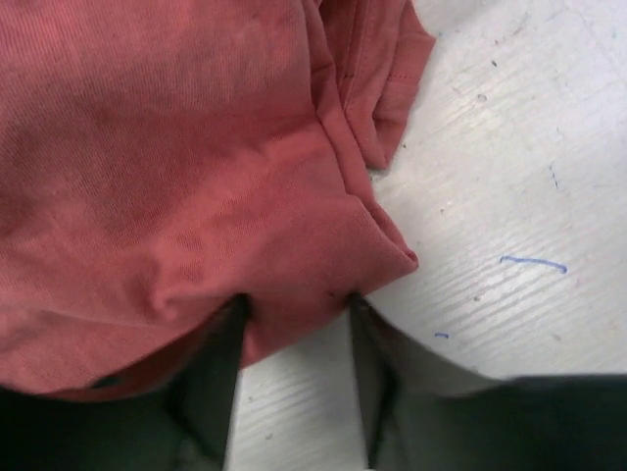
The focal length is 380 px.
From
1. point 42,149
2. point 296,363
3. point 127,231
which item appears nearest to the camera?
point 42,149

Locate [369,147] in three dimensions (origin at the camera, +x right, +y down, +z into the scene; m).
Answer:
(0.018, -0.033, 0.138)

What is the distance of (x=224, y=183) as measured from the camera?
128 mm

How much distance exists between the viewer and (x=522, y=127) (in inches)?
5.71

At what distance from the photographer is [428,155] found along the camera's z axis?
0.151 meters

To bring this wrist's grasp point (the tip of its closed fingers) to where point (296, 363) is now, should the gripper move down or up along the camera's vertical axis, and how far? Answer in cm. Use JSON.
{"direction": "down", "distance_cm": 2.8}

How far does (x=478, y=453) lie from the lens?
0.044 meters

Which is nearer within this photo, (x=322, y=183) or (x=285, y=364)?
(x=322, y=183)

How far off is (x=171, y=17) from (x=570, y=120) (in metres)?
0.141

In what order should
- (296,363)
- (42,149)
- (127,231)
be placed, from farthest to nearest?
1. (296,363)
2. (127,231)
3. (42,149)

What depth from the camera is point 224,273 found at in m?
0.126

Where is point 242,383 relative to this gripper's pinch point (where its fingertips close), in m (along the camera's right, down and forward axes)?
(-0.025, 0.038, 0.016)

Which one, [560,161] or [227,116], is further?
[560,161]

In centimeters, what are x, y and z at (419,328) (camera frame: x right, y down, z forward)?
(4.0, 3.5, 15.1)

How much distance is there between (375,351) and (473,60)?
0.122 m

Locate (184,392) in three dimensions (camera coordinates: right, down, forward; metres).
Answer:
(-0.027, 0.031, 0.077)

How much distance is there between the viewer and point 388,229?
0.141 m

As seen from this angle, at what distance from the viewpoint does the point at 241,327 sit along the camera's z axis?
0.134 m

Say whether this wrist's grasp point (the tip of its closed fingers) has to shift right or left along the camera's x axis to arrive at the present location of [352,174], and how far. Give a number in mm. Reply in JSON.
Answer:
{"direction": "right", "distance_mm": 20}

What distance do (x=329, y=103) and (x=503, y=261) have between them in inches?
3.47

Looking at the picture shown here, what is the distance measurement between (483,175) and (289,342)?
98 millimetres

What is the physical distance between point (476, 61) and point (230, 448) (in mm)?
190

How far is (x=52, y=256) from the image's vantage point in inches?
4.87

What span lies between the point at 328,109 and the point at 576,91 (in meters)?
0.094

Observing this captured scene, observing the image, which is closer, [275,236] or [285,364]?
[275,236]

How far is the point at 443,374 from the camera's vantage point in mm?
76

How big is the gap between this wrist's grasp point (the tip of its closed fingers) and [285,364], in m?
0.032
